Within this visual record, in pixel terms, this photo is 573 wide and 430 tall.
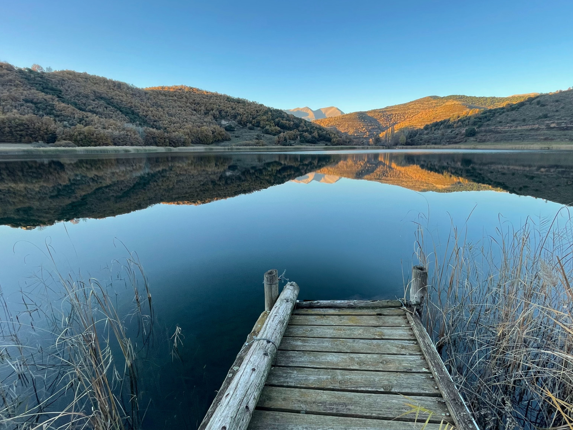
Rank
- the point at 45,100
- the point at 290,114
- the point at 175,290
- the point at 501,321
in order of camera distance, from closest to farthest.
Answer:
the point at 501,321 → the point at 175,290 → the point at 45,100 → the point at 290,114

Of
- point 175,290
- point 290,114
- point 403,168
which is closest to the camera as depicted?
point 175,290

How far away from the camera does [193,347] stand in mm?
3733

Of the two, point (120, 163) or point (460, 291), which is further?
point (120, 163)

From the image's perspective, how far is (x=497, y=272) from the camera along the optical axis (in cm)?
469

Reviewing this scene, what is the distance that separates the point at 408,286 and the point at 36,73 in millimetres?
71332

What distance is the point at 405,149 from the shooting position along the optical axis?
54.4m

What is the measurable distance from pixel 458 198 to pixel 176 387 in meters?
11.8

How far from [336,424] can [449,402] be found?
3.05 feet

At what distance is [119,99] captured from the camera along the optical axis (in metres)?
54.2

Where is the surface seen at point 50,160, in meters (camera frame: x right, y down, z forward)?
(-23.33, -5.47, 28.12)

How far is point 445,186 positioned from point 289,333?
13240mm

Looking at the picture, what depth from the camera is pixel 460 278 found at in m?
4.29

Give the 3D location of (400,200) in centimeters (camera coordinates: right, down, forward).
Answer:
(520, -68, 1109)

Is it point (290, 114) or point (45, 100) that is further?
point (290, 114)

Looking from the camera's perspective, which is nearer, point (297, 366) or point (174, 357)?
point (297, 366)

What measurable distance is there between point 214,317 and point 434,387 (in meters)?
3.29

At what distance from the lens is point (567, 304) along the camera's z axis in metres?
2.41

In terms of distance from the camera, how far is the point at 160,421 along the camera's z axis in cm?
273

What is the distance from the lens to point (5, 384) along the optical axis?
3.15 metres

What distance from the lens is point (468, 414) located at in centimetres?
184

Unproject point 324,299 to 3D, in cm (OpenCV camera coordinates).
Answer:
(76, 158, 479)

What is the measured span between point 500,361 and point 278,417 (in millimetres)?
2772
